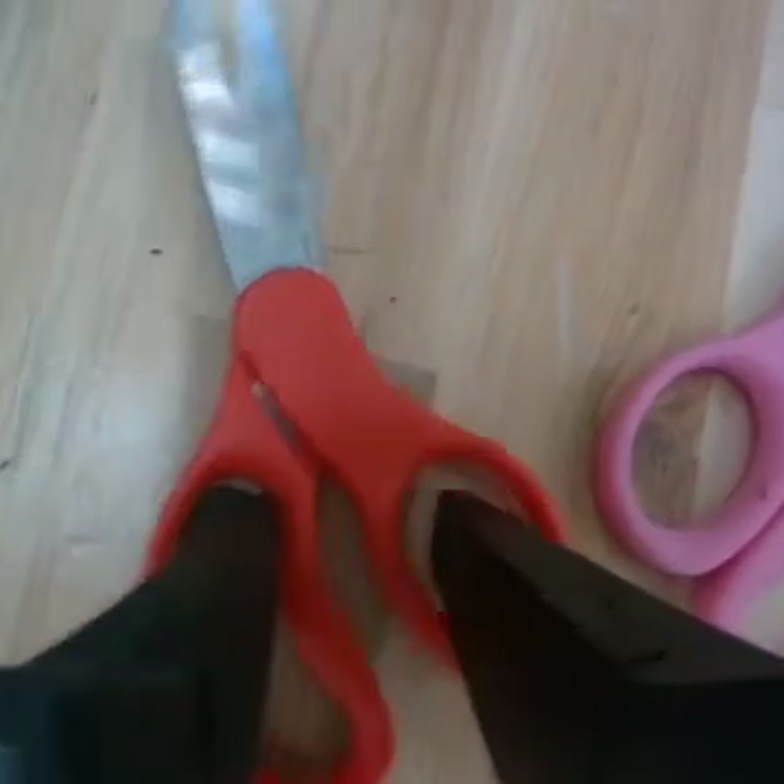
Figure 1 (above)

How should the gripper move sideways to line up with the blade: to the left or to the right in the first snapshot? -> left
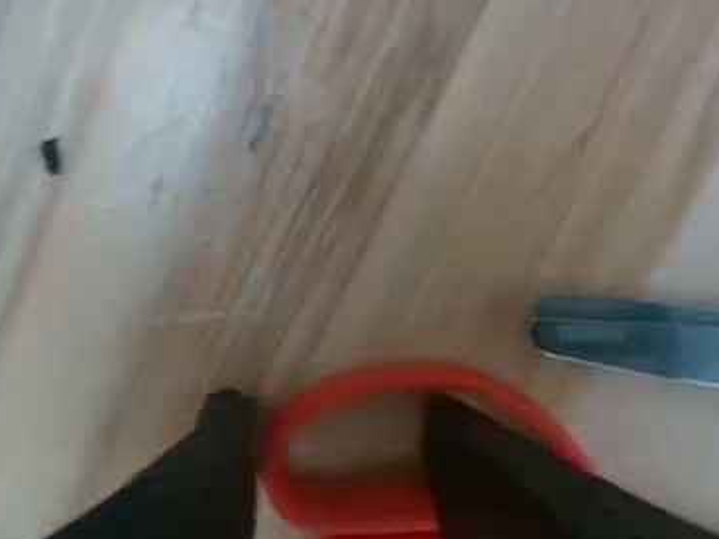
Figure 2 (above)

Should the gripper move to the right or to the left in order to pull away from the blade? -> left
